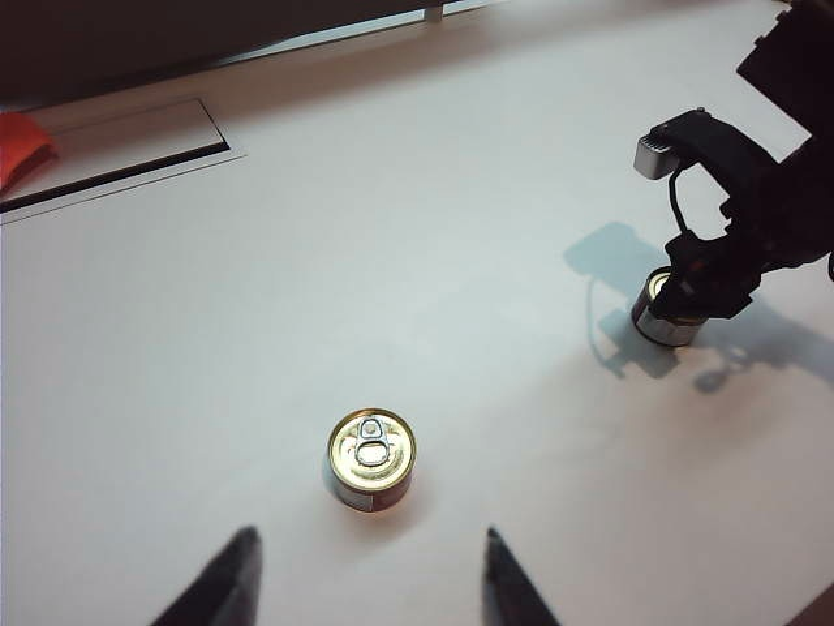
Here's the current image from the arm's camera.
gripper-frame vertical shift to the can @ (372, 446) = down by 16.6 centimetres
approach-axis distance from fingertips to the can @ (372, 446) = 21.2 centimetres
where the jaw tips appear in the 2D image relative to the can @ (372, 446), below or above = below
